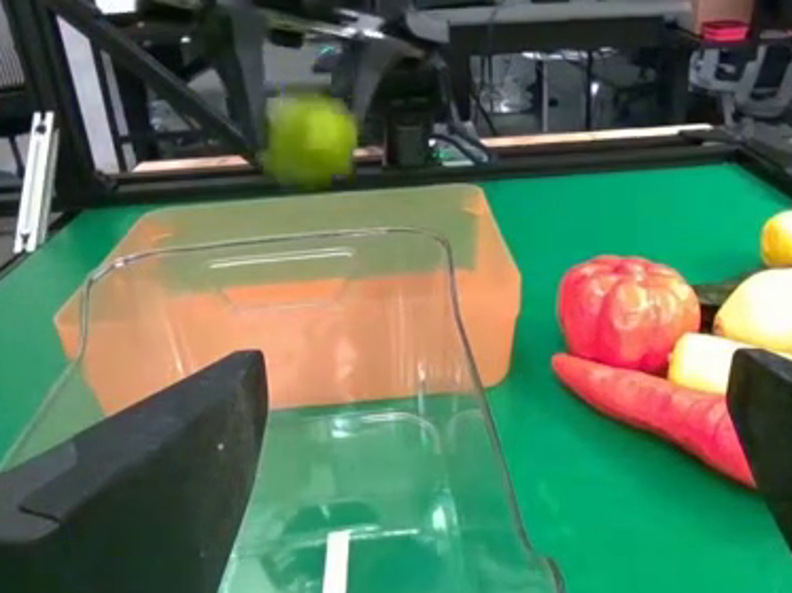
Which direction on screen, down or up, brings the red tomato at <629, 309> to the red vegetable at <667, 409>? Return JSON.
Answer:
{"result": "down"}
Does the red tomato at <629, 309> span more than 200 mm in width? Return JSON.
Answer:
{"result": false}
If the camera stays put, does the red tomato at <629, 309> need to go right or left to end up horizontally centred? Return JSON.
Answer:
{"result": "left"}
